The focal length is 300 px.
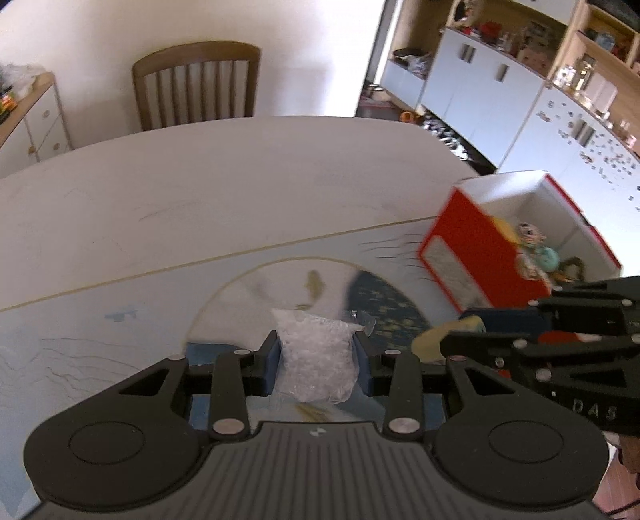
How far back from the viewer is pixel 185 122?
93.3cm

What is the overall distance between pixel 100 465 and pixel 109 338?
0.25 meters

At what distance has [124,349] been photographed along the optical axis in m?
0.23

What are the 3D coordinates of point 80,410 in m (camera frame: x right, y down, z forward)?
(-0.061, 0.036, 0.053)

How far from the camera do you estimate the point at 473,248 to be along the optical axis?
10.40 inches

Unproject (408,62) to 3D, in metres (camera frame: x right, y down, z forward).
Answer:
(0.838, -1.878, 2.173)

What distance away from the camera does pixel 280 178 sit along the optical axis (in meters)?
0.40

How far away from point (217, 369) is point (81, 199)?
0.41 meters

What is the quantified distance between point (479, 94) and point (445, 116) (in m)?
0.41

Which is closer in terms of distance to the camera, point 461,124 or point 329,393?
point 329,393

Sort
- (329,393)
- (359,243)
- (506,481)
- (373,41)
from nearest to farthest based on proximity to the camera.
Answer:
(506,481), (329,393), (359,243), (373,41)

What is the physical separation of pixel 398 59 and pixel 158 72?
243.4 centimetres

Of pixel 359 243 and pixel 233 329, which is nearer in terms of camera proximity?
pixel 233 329

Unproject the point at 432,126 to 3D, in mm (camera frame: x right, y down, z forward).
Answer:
(962, -1183, 2171)

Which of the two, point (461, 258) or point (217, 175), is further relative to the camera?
point (217, 175)

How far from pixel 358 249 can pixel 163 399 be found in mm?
298

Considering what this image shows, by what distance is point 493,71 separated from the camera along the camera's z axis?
1.48 metres

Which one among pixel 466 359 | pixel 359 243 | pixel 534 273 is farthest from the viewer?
pixel 359 243

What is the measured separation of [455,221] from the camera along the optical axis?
275 millimetres

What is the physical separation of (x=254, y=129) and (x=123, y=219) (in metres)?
0.27

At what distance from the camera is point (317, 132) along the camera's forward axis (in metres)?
0.49

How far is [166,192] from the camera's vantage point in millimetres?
350

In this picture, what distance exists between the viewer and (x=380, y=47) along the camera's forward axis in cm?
229.2
